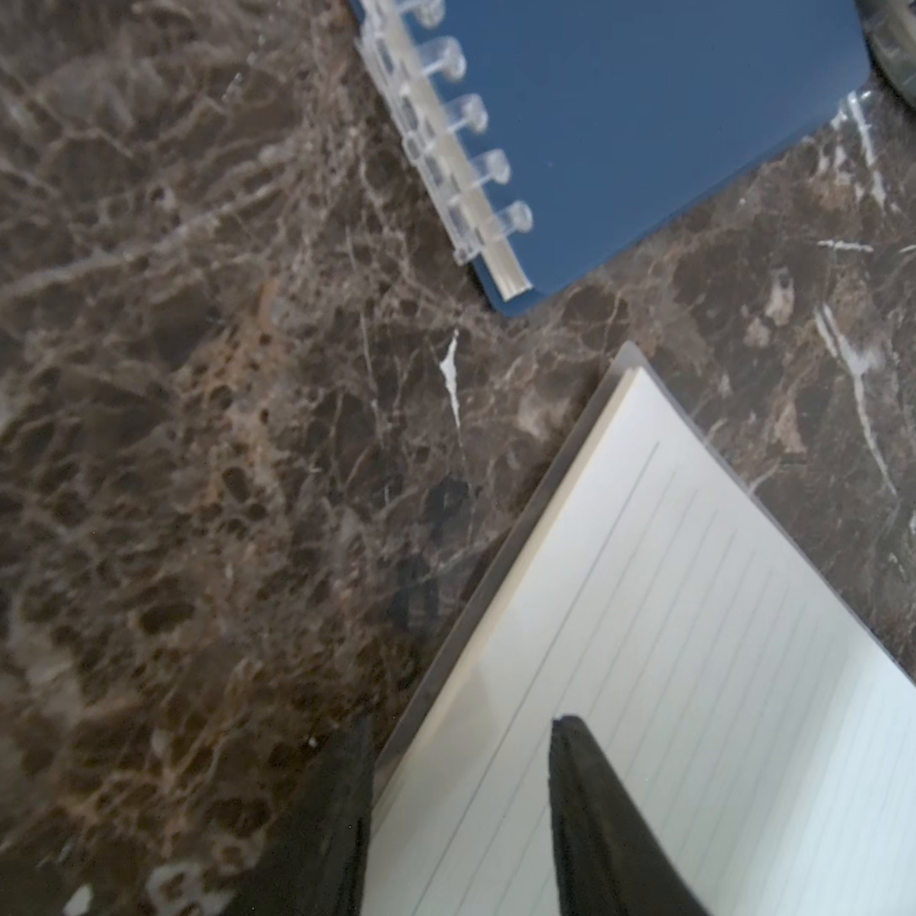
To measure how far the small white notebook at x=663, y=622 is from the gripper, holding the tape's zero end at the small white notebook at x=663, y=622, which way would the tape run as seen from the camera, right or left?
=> Left
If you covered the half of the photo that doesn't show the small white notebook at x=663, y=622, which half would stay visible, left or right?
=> Right
